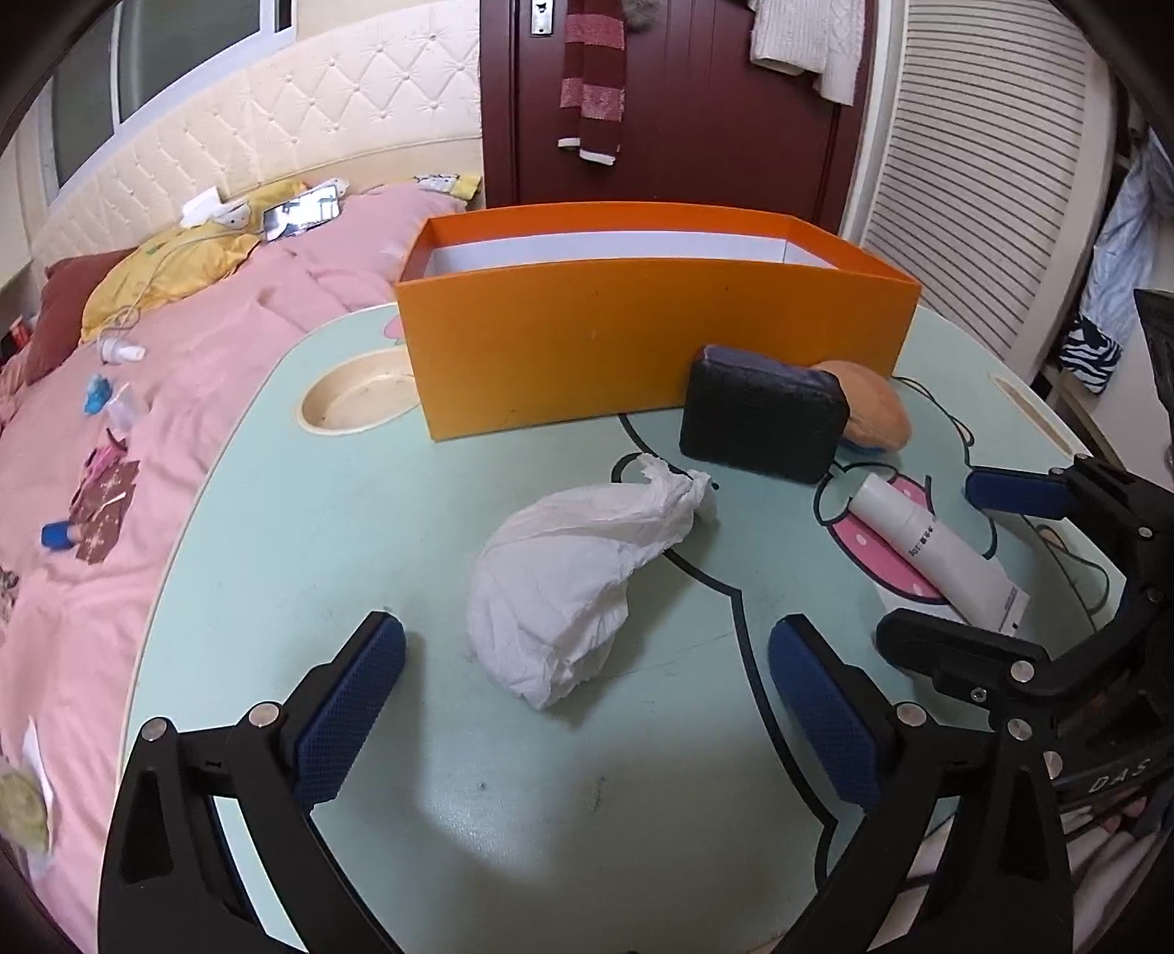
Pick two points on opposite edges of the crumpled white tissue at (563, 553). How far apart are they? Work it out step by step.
Physical size: about 3.4 cm
Edges: (508, 517), (627, 596)
Size in pixels = sqrt((627 - 508)^2 + (596 - 517)^2) = 143 px
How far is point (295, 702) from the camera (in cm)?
6.6
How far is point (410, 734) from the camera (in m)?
0.097
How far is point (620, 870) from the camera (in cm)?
7.4
